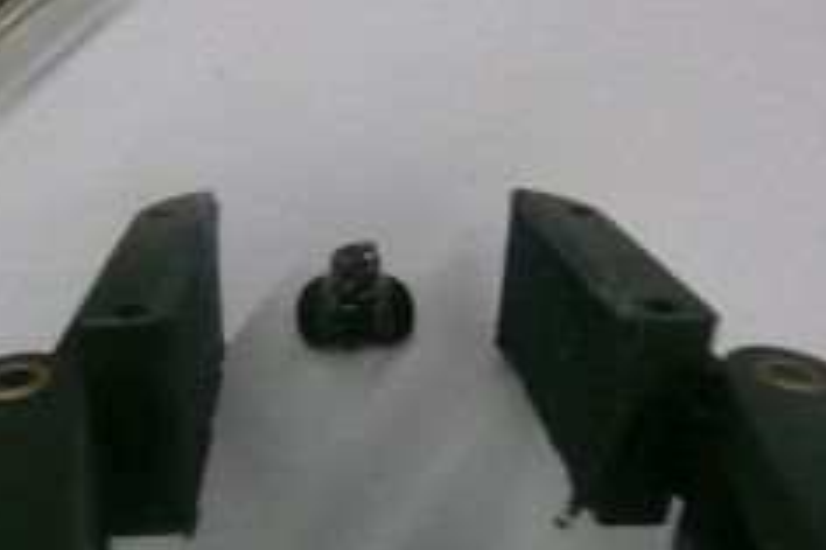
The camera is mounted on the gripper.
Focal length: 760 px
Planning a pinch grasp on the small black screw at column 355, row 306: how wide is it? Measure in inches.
I'd say 0.6in.
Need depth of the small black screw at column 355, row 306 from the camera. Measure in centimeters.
10.7cm.
